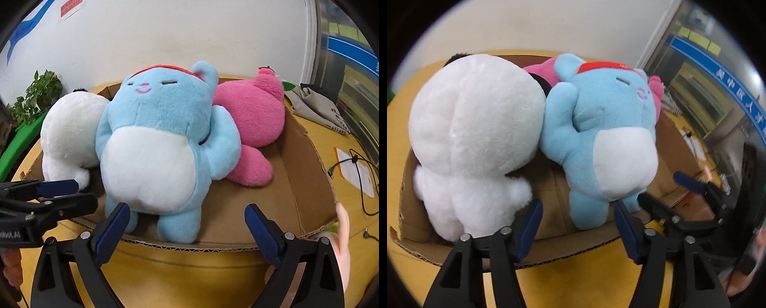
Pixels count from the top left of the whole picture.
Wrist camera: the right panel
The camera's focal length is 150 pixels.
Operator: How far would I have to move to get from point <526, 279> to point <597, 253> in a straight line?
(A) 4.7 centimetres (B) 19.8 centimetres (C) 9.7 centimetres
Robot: (C)
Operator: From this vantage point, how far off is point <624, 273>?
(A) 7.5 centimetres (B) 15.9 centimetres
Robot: (B)
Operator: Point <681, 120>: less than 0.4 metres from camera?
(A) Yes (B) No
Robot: (B)
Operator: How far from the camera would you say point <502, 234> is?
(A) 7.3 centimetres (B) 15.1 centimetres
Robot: (A)
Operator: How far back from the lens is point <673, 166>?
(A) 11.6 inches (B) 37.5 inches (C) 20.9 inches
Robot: (A)
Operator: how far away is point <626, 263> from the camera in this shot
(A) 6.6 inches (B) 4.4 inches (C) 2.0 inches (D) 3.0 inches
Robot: (A)
